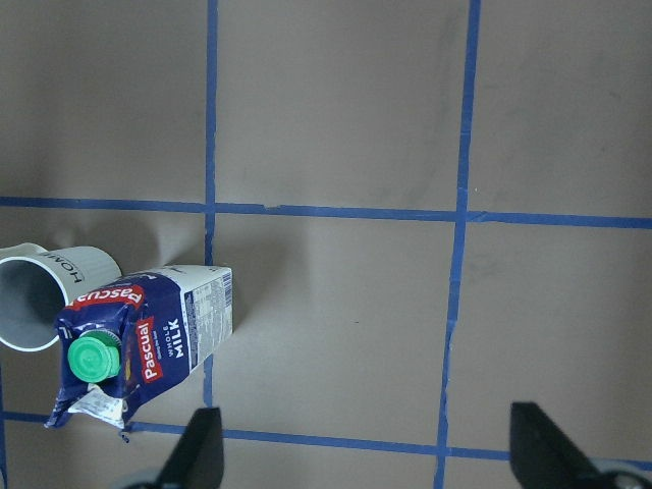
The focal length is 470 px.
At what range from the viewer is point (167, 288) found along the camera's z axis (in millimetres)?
357

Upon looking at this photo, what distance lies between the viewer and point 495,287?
1.501 ft

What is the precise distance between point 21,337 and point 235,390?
0.671ft

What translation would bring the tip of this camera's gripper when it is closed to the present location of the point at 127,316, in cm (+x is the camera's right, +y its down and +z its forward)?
(-14.0, -1.2, 14.4)

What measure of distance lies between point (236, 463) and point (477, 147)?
40.7 centimetres

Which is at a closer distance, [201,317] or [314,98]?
[201,317]

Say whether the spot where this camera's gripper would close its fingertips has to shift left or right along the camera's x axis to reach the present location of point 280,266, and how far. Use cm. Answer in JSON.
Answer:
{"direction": "left", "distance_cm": 5.9}

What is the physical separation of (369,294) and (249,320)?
126 millimetres

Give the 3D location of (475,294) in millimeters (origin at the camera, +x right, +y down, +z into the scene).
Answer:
(143, 49, 460)

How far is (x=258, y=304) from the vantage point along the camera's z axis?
18.97 inches

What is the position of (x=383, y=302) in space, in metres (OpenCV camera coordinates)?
(0.055, 0.057, 0.469)

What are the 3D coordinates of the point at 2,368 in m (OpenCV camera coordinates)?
(-0.359, 0.136, 0.519)

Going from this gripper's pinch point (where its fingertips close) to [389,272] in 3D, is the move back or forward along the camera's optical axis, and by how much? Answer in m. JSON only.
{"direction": "forward", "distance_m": 0.305}

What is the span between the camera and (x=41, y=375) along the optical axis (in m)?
0.516

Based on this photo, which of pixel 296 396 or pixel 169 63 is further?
pixel 296 396

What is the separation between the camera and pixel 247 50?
1.475 ft

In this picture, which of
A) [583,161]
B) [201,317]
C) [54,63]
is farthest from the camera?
[54,63]

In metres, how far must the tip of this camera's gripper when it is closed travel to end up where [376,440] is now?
0.361

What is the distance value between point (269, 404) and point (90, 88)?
0.368 m

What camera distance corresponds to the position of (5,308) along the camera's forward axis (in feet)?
1.390

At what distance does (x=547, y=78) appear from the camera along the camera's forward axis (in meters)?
0.429

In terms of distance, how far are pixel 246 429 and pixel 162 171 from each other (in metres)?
0.281

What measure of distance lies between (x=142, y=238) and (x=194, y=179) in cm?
8.3

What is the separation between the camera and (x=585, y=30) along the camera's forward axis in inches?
16.56

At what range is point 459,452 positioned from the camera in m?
0.482

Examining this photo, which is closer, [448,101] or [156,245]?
[448,101]

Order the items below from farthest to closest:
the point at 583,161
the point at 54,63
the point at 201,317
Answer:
1. the point at 54,63
2. the point at 583,161
3. the point at 201,317
